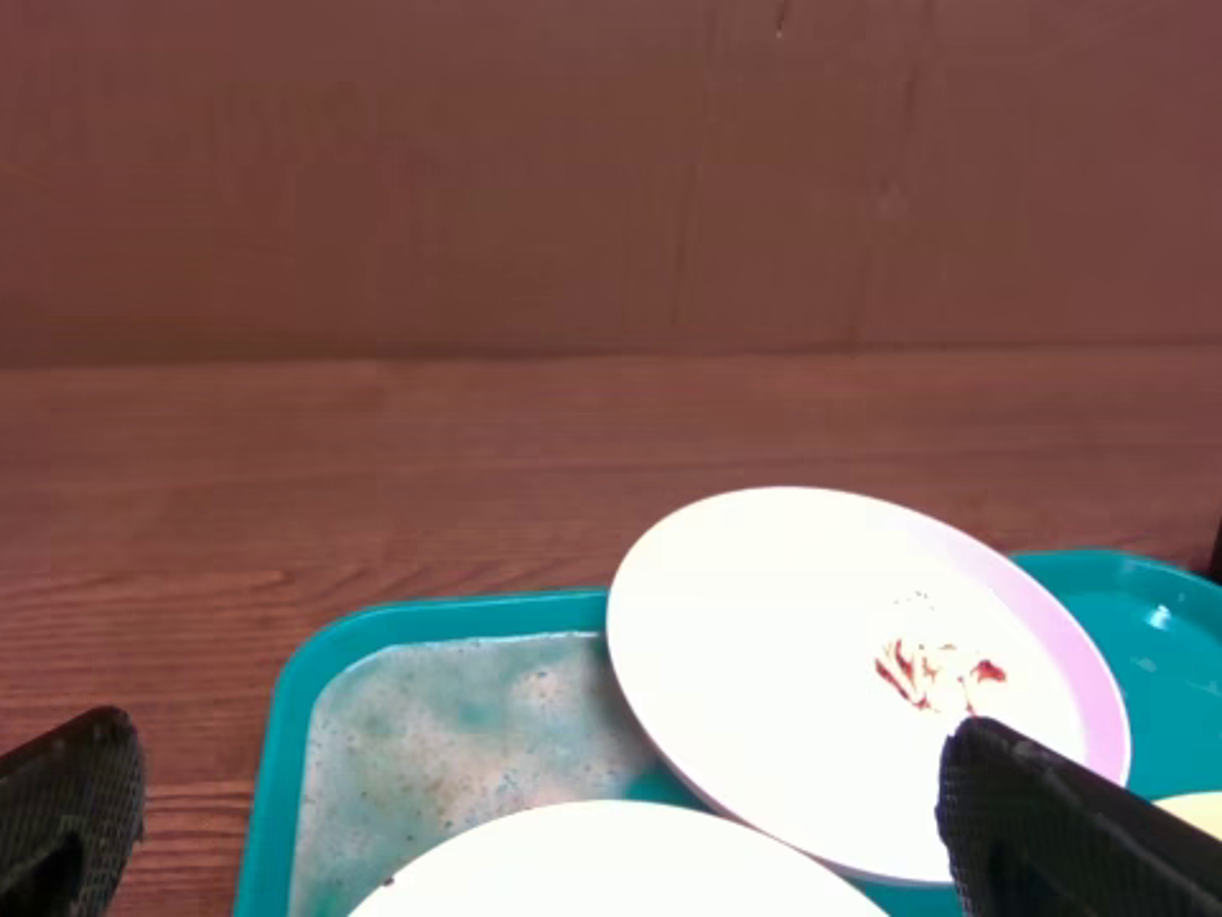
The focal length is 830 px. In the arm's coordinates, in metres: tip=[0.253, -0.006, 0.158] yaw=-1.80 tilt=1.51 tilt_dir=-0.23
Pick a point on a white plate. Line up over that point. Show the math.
White plate: pixel (581, 857)
Spot straight below the gripper: below the picture
Error right in the picture ≈ 0.013 m
Error up in the picture ≈ 0.066 m
Picture right, in the arm's axes = (cos(yaw), sin(yaw)) = (cos(-1.80), sin(-1.80)) = (-0.227, -0.974)
Picture up, in the arm's axes = (-sin(yaw), cos(yaw)) = (0.974, -0.227)
Move = error right * picture right + error up * picture up = 0.013 * (-0.227, -0.974) + 0.066 * (0.974, -0.227) = (0.061, -0.028) m
Goal = tip + move = (0.253, -0.006) + (0.061, -0.028) = (0.314, -0.034) m
Distance to move = sqrt(0.061^2 + (-0.028)^2) = 0.067 m
Lined up to begin with (within 0.02 m)? 0.067 >= 0.02, so no
